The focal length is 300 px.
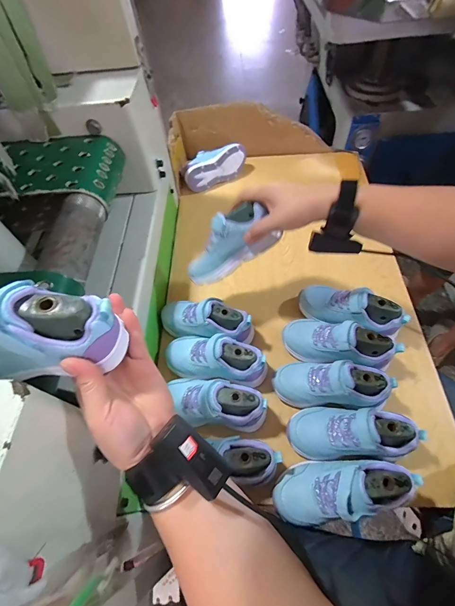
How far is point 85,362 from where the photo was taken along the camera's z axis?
0.834ft

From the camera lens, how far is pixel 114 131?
49.5 cm

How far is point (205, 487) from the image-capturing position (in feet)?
0.81

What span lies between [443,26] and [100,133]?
0.84 metres

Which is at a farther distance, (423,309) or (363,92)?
(423,309)

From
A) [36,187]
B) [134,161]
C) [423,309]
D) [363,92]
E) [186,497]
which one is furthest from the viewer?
[423,309]

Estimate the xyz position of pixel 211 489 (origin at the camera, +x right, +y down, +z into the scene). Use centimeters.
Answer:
(-1.3, 15.3, 24.8)

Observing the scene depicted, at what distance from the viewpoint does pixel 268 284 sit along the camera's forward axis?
657mm

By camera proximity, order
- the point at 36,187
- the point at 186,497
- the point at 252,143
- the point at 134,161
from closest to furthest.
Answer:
the point at 186,497, the point at 36,187, the point at 134,161, the point at 252,143

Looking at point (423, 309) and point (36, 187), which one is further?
point (423, 309)

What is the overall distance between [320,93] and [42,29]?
4.200 ft

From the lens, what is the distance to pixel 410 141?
3.648 ft

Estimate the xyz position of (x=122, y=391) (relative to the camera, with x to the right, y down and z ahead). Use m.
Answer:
(-0.100, 0.084, 0.289)

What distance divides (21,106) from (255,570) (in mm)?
640

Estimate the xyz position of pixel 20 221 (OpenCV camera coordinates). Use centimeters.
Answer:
(-34.3, -13.4, 50.3)

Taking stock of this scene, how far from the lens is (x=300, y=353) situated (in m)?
0.52

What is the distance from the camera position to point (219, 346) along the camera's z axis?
460 millimetres

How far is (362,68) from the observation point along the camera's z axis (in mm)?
1093

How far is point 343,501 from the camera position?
1.153 feet

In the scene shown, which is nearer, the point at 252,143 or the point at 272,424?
the point at 272,424

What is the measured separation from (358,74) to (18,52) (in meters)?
1.15

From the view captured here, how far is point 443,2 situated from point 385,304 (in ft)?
2.32

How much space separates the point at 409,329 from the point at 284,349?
229mm
